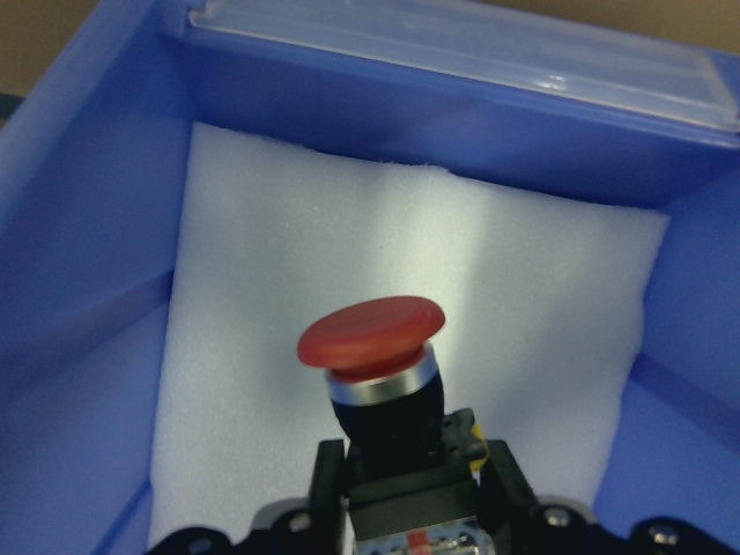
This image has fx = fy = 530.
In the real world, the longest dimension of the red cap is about four centimetres.
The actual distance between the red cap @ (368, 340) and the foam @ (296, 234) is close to eight centimetres.
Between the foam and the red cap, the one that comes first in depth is the red cap.
